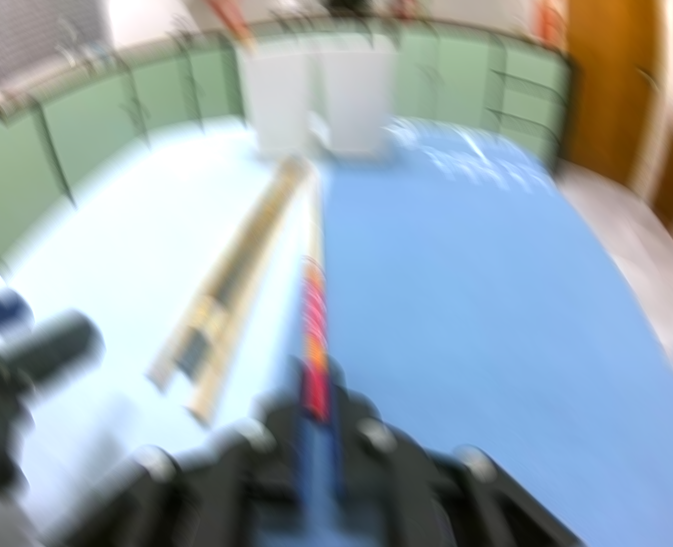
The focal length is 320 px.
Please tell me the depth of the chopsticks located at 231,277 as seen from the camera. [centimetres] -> 17.5
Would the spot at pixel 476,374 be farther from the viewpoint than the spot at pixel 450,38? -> nope
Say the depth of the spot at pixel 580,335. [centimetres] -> 14.3
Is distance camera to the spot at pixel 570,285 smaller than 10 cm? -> nope
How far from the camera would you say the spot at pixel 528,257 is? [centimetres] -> 19.5
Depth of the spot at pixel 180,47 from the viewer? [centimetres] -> 135.5
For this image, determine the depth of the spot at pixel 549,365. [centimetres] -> 13.1
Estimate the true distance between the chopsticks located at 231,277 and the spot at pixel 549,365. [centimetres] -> 17.8
